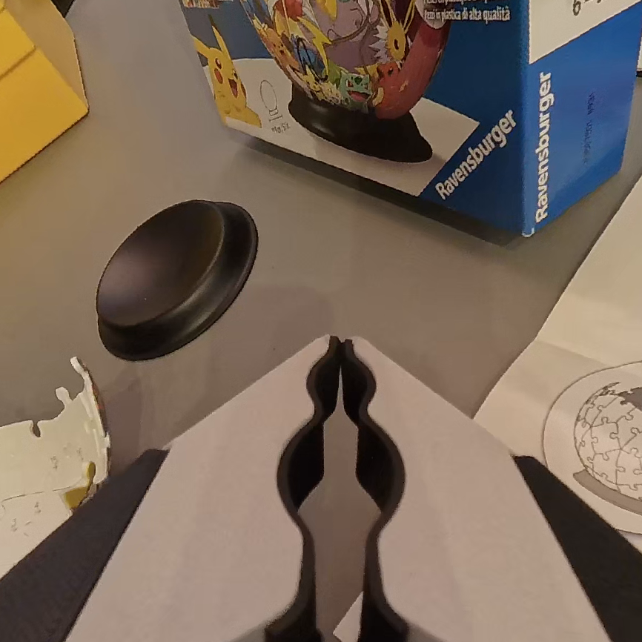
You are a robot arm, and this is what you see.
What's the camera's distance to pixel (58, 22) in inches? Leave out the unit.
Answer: 22.1
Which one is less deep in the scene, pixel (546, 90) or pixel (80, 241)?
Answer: pixel (546, 90)
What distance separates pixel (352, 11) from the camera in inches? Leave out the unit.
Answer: 7.9
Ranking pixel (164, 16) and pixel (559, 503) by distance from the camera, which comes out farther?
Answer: pixel (164, 16)
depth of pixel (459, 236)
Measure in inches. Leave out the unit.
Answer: 8.7
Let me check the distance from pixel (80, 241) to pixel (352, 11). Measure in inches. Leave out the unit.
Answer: 8.8
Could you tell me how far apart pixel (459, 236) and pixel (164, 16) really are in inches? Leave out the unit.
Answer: 15.3
